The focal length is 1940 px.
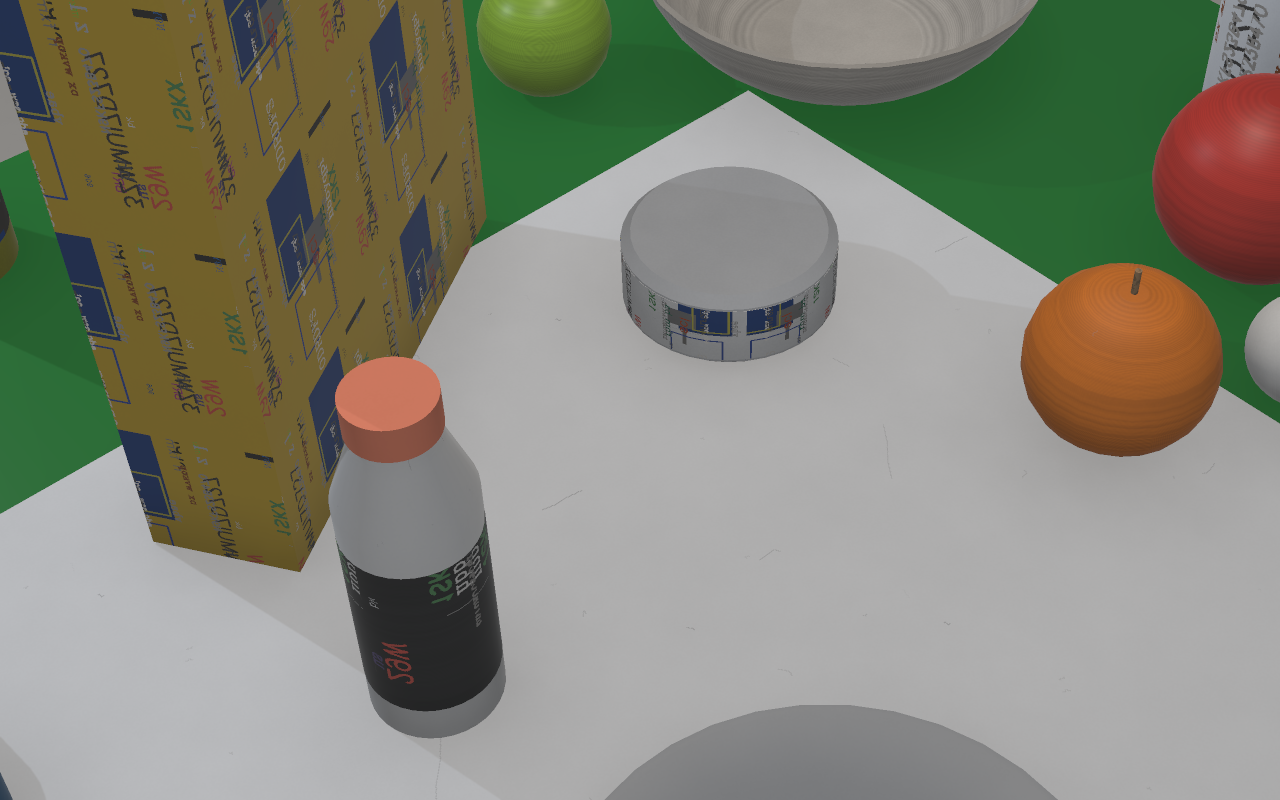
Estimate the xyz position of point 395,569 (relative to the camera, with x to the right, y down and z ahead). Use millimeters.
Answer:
(-72, 50, 570)

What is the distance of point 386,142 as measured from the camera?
2.257 ft

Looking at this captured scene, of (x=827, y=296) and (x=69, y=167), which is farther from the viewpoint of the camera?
(x=827, y=296)

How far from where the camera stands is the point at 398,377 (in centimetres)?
55.4

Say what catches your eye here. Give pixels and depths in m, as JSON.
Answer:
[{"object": "bottle", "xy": [415, 553], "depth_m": 0.565}]

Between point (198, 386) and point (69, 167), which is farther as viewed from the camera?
point (198, 386)

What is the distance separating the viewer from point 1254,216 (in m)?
0.723

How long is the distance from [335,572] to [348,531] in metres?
0.118

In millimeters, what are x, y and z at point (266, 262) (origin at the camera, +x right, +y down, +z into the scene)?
(-117, -43, 607)

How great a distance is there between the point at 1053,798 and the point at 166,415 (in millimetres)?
308

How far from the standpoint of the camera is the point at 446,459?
1.842ft

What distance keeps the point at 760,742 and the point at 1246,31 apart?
0.377 meters

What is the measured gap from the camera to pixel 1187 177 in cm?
73.6

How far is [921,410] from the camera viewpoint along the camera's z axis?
2.389ft

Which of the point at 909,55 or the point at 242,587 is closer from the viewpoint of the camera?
the point at 242,587

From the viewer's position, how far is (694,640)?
2.149 feet

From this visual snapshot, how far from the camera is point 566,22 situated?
0.836m

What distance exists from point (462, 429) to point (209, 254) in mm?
172
